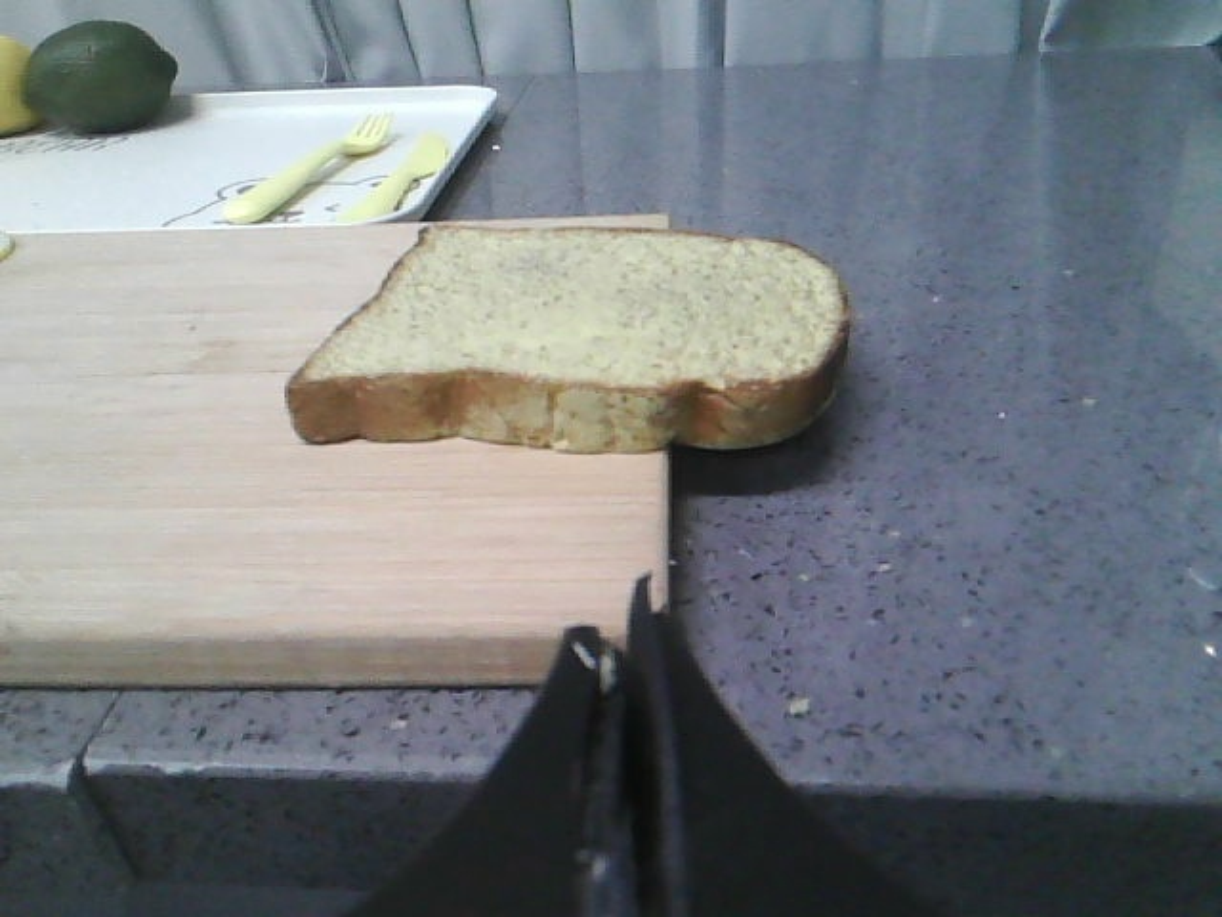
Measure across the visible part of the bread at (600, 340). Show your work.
Actual size ≈ 14.1 cm
Endpoints: (334, 332), (844, 348)
Apparent size = √((844 − 334)² + (348 − 332)²) = 510 px
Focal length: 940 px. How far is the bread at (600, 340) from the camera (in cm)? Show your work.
Depth = focal length × actual size ÷ apparent size = 940 × 14.1 ÷ 510 = 26.0 cm
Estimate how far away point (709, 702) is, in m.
0.091
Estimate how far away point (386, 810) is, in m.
0.180
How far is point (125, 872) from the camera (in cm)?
19.2
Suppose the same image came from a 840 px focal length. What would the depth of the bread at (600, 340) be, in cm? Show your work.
Depth = focal length × actual size ÷ apparent size = 840 × 14.1 ÷ 510 = 23.2 cm
